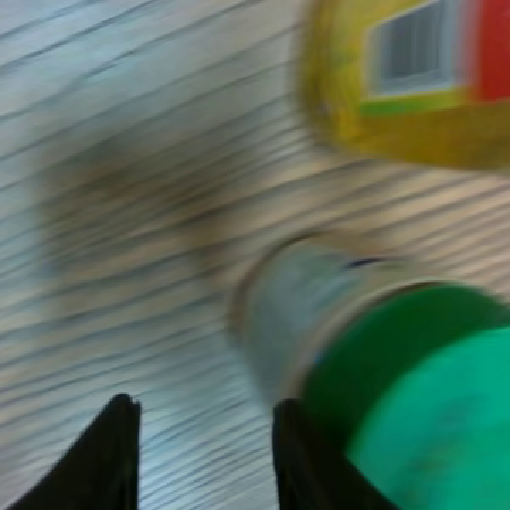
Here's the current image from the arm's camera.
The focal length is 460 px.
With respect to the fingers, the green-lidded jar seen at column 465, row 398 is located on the right.
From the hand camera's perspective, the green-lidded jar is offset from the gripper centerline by 0.8 cm up.
